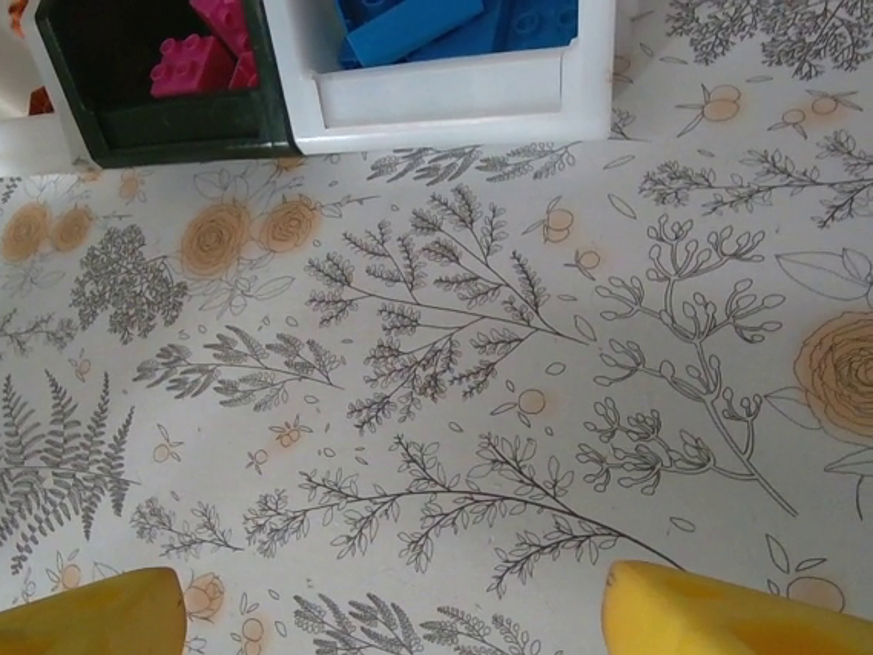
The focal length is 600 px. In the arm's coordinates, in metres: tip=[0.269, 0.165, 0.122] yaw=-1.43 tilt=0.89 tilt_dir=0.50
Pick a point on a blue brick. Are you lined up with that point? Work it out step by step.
Blue brick: at (415, 23)
Spot straight below the gripper: (530, 599)
Offset right in the image ≈ -0.011 m
Offset up in the image ≈ 0.192 m
Image right, in the arm's axes = (cos(yaw), sin(yaw)) = (cos(-1.43), sin(-1.43)) = (0.140, -0.990)
Image up, in the arm's axes = (-sin(yaw), cos(yaw)) = (0.990, 0.140)
Move = offset right * image right + offset up * image up = -0.011 * (0.140, -0.990) + 0.192 * (0.990, 0.140) = (0.189, 0.038) m
Goal = tip + move = (0.269, 0.165) + (0.189, 0.038) = (0.458, 0.203) m
Length of the move = sqrt(0.189^2 + 0.038^2) = 0.193 m
Lined up (within 0.02 m)? 0.193 >= 0.02, so no
